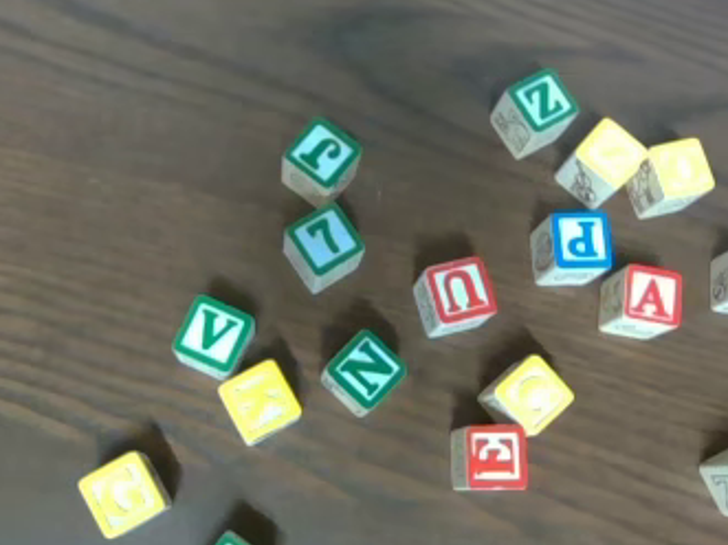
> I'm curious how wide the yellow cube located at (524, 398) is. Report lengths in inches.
Around 1.3 in, I'd say.
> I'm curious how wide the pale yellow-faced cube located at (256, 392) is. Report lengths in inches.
Around 1.2 in, I'd say.
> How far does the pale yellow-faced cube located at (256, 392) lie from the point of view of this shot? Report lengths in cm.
Approximately 33.5 cm.
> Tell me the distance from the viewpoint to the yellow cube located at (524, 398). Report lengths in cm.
34.5 cm from the camera.
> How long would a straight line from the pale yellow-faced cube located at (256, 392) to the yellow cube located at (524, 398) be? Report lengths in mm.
I get 129 mm.
